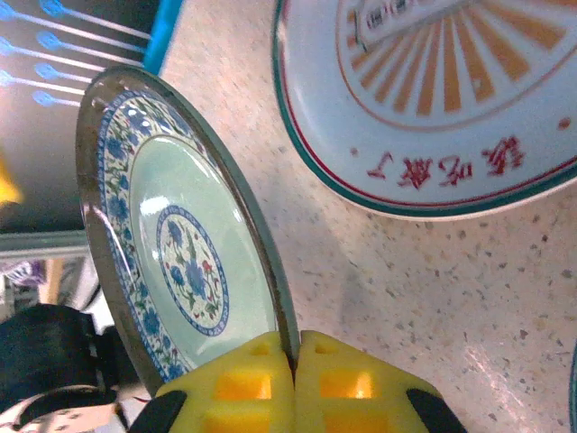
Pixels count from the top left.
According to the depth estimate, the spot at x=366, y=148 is 16 cm from the camera.
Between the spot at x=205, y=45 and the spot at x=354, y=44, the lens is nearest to the spot at x=354, y=44.
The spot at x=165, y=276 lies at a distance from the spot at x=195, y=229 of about 4 cm.
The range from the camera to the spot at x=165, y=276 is 17 cm.
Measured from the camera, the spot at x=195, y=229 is 14 cm away.
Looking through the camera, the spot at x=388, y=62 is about 16 cm away.
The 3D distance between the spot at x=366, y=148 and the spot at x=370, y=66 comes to 4 cm.
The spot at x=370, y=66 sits 16 cm from the camera.
